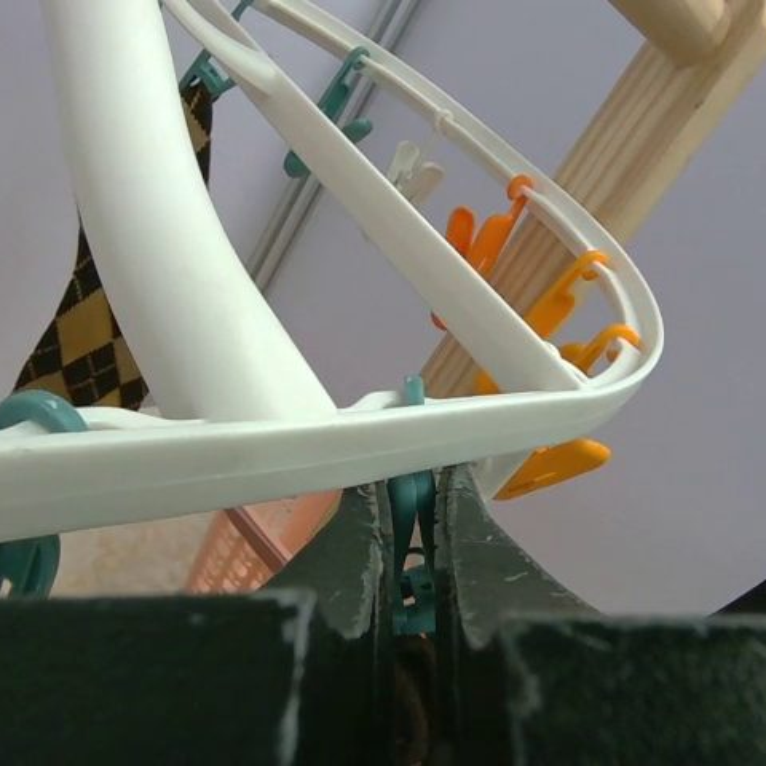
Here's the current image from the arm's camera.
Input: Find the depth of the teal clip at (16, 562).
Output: Approx. 9.5cm
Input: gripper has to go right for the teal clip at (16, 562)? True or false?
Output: False
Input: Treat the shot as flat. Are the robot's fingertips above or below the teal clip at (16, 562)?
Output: Above
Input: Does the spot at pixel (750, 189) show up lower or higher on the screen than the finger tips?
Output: Higher
